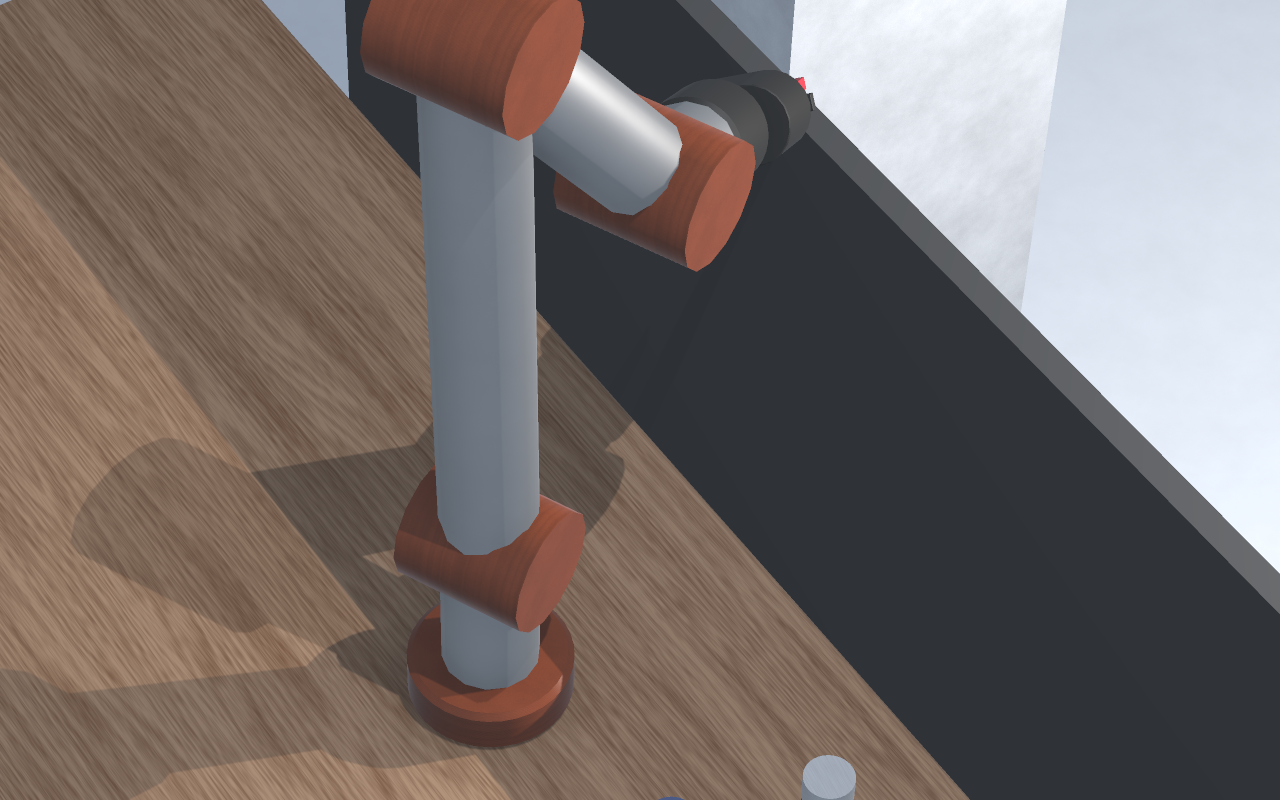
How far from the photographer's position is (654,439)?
9.809ft

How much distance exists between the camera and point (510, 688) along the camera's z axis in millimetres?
2457

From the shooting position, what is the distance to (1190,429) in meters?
3.77

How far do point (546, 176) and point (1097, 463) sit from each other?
0.68 m

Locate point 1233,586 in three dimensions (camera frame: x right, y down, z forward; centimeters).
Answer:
(35.7, 11.2, 233.7)

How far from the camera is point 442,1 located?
2.02 m

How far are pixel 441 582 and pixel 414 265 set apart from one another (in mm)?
422

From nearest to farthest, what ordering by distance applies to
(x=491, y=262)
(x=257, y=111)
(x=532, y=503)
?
(x=491, y=262), (x=532, y=503), (x=257, y=111)

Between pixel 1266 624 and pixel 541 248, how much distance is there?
867 millimetres

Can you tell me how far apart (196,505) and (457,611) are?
0.878 feet

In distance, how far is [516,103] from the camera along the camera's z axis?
2.03 m

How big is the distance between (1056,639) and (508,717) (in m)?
0.38

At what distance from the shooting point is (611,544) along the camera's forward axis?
2.58 m

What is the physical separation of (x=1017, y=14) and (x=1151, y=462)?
3.262 feet

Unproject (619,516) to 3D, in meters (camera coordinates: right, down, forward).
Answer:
(-0.014, 0.078, 2.596)

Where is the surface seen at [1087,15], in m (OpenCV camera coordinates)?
(0.478, -0.411, 4.153)

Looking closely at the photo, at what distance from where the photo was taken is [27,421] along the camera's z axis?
2.64 metres

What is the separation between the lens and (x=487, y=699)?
96.48 inches

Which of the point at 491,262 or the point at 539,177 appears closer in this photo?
the point at 491,262

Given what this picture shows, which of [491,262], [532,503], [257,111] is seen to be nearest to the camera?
[491,262]

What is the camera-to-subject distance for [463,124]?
206.1 centimetres

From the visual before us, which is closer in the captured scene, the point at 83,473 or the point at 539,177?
the point at 83,473

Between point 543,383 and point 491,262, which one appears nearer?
point 491,262
